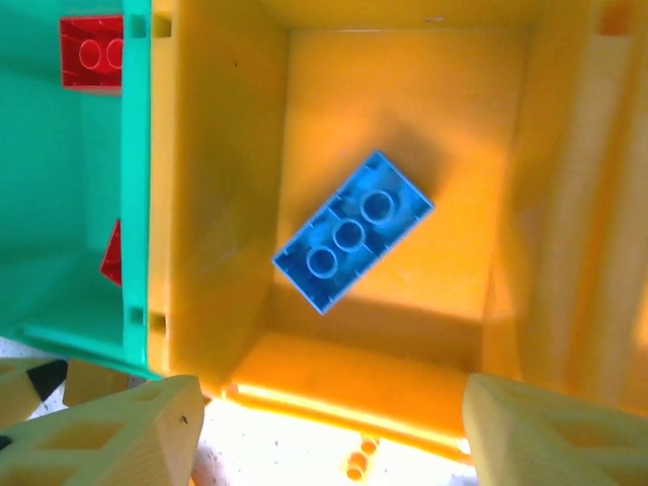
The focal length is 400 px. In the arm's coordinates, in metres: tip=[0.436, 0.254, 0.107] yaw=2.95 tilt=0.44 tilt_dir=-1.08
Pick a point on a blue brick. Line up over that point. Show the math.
Blue brick: at (353, 231)
Going straight down, the gripper lands at: (388, 298)
Gap right in the picture ≈ -0.011 m
Gap up in the picture ≈ 0.032 m
Picture right, in the arm's axes = (cos(yaw), sin(yaw)) = (cos(2.95), sin(2.95)) = (-0.982, 0.190)
Picture up, in the arm's axes = (-sin(yaw), cos(yaw)) = (-0.190, -0.982)
Move = gap right × picture right + gap up × picture up = -0.011 × (-0.982, 0.190) + 0.032 × (-0.190, -0.982) = (0.005, -0.034) m
Goal = tip + move = (0.436, 0.254) + (0.005, -0.034) = (0.441, 0.220) m
Distance to move = √(0.005² + (-0.034)²) = 0.034 m
Lined up to begin with (within 0.02 m)? 0.034 ≥ 0.02, so no
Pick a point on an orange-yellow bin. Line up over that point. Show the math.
Orange-yellow bin: at (214, 203)
Going straight down, the gripper lands at: (388, 298)
Gap right in the picture ≈ -0.053 m
Gap up in the picture ≈ 0.045 m
Picture right, in the arm's axes = (cos(yaw), sin(yaw)) = (cos(2.95), sin(2.95)) = (-0.982, 0.190)
Picture up, in the arm's axes = (-sin(yaw), cos(yaw)) = (-0.190, -0.982)
Move = gap right × picture right + gap up × picture up = -0.053 × (-0.982, 0.190) + 0.045 × (-0.190, -0.982) = (0.043, -0.054) m
Goal = tip + move = (0.436, 0.254) + (0.043, -0.054) = (0.479, 0.200) m
Distance to move = √(0.043² + (-0.054)²) = 0.069 m
Lined up to begin with (within 0.02 m)? 0.069 ≥ 0.02, so no
